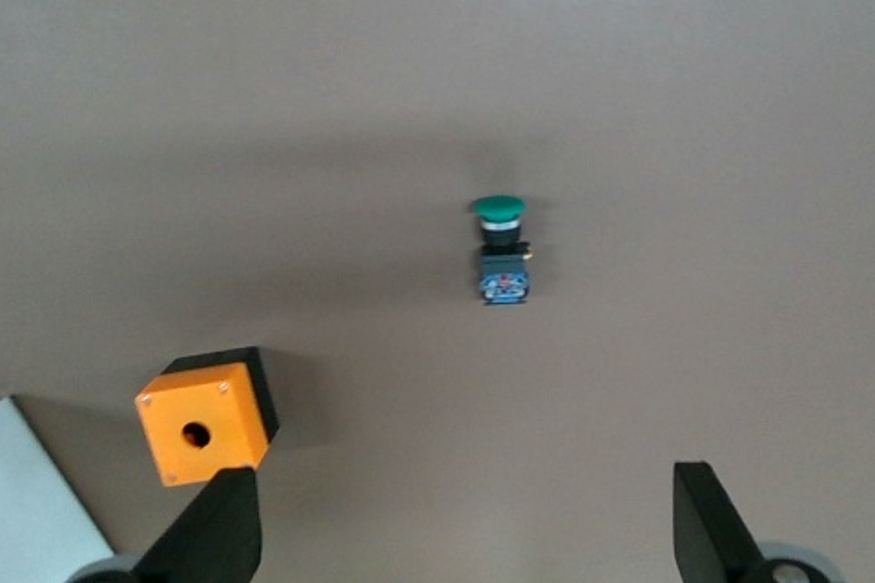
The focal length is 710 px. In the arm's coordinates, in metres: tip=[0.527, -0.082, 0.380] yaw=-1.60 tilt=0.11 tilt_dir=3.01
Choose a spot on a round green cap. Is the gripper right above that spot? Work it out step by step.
Round green cap: at (494, 208)
Spot straight below the gripper: (499, 181)
Error right in the image ≈ -0.003 m
Error up in the image ≈ -0.017 m
Image right, in the arm's axes = (cos(yaw), sin(yaw)) = (cos(-1.60), sin(-1.60)) = (-0.029, -1.000)
Image up, in the arm's axes = (-sin(yaw), cos(yaw)) = (1.000, -0.029)
Move = error right · image right + error up · image up = -0.003 · (-0.029, -1.000) + (-0.017) · (1.000, -0.029) = (-0.017, 0.003) m
New position = tip + move = (0.527, -0.082) + (-0.017, 0.003) = (0.510, -0.079) m
Distance to move = √((-0.017)² + 0.003²) = 0.017 m
Lined up (within 0.02 m)? 0.017 < 0.02, so yes
